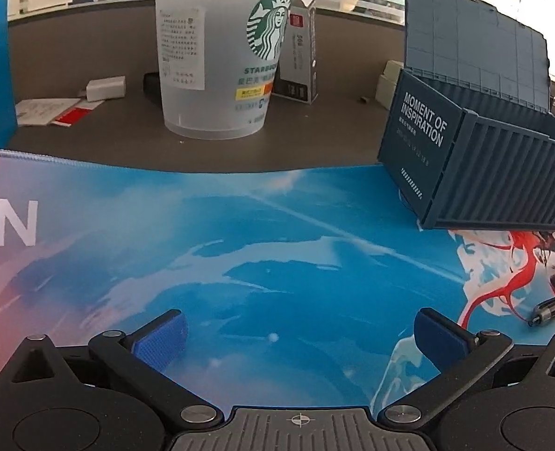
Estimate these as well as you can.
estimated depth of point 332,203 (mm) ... 260
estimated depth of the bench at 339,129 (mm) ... 390
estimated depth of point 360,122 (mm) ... 420
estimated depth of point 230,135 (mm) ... 336
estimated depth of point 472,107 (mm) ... 295
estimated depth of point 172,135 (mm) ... 333
